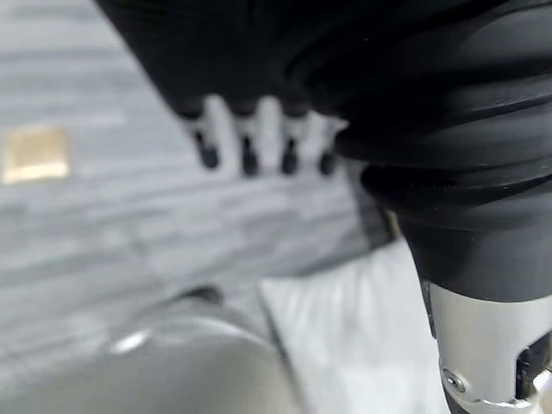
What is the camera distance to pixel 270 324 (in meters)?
0.606

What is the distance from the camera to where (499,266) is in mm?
75

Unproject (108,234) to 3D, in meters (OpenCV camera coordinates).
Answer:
(-0.368, 0.025, 0.574)

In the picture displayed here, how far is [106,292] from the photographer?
0.553 metres

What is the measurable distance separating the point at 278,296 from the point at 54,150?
0.576 meters

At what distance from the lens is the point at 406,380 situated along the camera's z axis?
44.3cm

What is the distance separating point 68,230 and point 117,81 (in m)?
0.365

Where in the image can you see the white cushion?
[362,328]

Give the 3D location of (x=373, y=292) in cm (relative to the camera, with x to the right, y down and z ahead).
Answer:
(16.1, 12.3, 47.4)

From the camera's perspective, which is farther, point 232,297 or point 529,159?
point 232,297

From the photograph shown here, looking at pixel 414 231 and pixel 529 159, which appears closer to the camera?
pixel 529 159

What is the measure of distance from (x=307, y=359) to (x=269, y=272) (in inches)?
7.99

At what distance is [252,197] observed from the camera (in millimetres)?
656

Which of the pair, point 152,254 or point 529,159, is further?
point 152,254

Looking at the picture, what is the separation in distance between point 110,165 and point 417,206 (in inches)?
26.99

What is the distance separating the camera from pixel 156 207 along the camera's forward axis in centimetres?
60.7

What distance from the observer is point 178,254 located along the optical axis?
59.9cm

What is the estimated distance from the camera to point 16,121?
578mm
